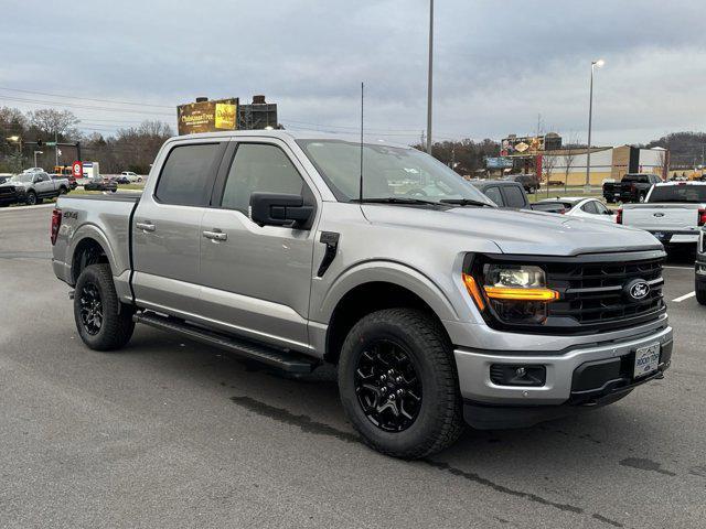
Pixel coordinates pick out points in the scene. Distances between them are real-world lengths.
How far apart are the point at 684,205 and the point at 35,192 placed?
36.0 meters

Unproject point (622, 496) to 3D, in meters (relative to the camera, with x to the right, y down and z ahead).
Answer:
(1.38, 1.19, 3.37)

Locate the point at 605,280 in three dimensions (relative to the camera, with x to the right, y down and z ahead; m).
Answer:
(1.36, 0.09, 3.54)

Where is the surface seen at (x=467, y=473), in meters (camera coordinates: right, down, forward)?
(0.63, 1.16, 3.65)

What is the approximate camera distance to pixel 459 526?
3.05 meters

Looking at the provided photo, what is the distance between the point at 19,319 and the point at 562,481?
675cm

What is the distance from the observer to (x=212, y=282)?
16.0ft

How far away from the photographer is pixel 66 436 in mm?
4125

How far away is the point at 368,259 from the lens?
151 inches

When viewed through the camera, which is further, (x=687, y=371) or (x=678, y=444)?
(x=687, y=371)

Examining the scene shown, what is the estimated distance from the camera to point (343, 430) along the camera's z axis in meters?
4.30

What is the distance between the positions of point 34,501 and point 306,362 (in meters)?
1.74

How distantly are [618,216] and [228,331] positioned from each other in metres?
10.6

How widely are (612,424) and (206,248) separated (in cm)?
312

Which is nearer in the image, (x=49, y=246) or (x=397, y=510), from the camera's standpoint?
(x=397, y=510)

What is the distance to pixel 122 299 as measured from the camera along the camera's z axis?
5.88 meters

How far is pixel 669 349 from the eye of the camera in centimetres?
392

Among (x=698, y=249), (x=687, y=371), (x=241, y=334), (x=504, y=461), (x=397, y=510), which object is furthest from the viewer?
(x=698, y=249)

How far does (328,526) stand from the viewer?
3.05 m

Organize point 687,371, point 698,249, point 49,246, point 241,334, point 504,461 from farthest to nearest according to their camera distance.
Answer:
point 49,246, point 698,249, point 687,371, point 241,334, point 504,461

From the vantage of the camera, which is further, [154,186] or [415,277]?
[154,186]

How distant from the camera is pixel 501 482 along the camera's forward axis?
3.55m

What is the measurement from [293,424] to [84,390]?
181 cm
